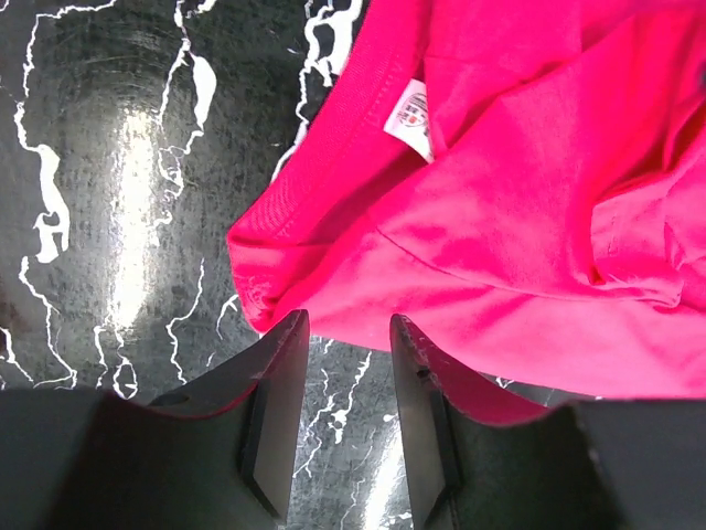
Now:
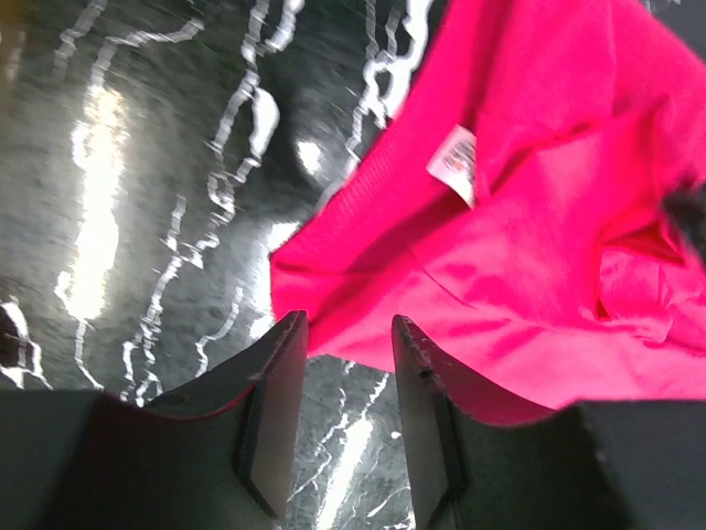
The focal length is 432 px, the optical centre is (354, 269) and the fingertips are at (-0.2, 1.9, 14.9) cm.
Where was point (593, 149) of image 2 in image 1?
[566, 89]
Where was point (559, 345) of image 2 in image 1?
[555, 313]
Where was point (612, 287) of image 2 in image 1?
[608, 247]
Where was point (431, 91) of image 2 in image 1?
[377, 42]
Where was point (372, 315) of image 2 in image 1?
[332, 283]
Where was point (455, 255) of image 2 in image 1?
[415, 215]
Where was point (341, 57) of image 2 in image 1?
[274, 14]
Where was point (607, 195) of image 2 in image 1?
[591, 144]
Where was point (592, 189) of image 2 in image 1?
[575, 135]
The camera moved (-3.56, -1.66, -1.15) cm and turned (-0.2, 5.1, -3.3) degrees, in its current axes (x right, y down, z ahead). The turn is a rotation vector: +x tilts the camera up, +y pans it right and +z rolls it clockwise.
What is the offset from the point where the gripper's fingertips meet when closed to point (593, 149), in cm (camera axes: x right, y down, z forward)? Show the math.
Match in image 1: (566, 89)
Lens distortion: small
Without the rotation = (566, 89) rotated by (0.2, -5.1, 3.3) degrees = (530, 105)
Disparity in x = 530 - 593 = -63 px
Pixels from centre = 530 - 354 = 176 px
Depth = (focal length * move right - pixels from centre * move ahead) / disparity = (432 * (-3.56) - 176 * (-1.15)) / (-63) = (-1537.92 - (-202.4)) / (-63) = -1335.52 / (-63) = 21.2 cm
Right of the camera = (x - centre x) * depth / focal length = (593 - 354) * 21.2 / 432 = 11.7 cm
Down from the camera = (y - centre y) * depth / focal length = (149 - 269) * 21.2 / 432 = -5.9 cm
From the fingertips = (right, down, depth) - fingertips = (11.7, -5.9, 21.2) - (-0.2, 1.9, 14.9) = (11.9, -7.8, 6.3) cm
Would closing now pinch that exact spot? no
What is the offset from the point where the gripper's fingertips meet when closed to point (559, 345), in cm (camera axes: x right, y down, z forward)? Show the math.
Match in image 1: (555, 313)
Lens distortion: small
Without the rotation = (555, 313) rotated by (0.2, -5.1, 3.3) degrees = (507, 320)
Disparity in x = 507 - 559 = -52 px
Pixels from centre = 507 - 354 = 153 px
Depth = (focal length * move right - pixels from centre * move ahead) / disparity = (432 * (-3.56) - 153 * (-1.15)) / (-52) = (-1537.92 - (-175.95)) / (-52) = -1361.97 / (-52) = 26.2 cm
Right of the camera ≈ 12.6 cm
Down from the camera ≈ 4.6 cm
From the fingertips = (right, down, depth) - fingertips = (12.6, 4.6, 26.2) - (-0.2, 1.9, 14.9) = (12.8, 2.7, 11.3) cm
Would closing now pinch that exact spot? no
